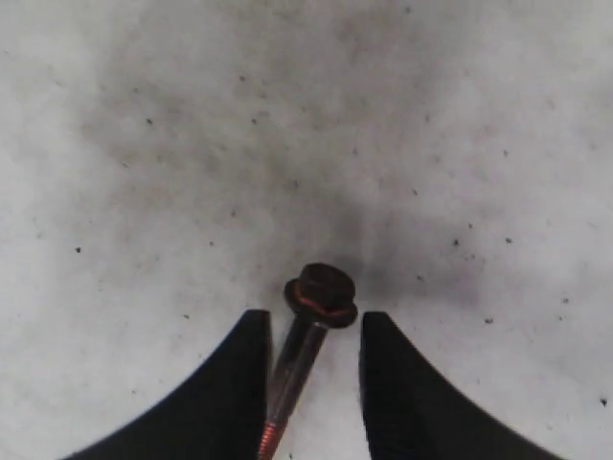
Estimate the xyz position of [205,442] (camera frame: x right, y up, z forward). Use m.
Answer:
(-0.014, -0.031, 0.063)

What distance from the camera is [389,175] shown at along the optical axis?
13.3 cm

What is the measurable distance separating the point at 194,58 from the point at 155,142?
1.05 inches

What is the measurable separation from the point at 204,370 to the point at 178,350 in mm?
72

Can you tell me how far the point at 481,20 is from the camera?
4.84 inches

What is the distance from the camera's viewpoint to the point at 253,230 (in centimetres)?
14.1

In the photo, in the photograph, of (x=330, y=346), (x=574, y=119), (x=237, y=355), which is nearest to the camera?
(x=237, y=355)

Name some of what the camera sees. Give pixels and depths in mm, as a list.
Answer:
- rusty bolt (308, 327): 122 mm

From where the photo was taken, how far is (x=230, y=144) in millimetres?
137

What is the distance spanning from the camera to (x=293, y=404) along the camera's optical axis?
0.421 feet

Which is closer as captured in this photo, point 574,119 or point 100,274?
point 574,119

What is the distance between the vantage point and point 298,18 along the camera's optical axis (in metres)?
0.128

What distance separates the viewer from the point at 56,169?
0.145 meters

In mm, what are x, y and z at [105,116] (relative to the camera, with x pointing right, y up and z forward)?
(-59, 27, 140)

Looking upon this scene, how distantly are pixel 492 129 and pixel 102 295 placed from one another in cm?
12.6

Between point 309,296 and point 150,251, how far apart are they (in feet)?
0.184

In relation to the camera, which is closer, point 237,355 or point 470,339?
point 237,355

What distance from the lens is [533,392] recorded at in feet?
0.461
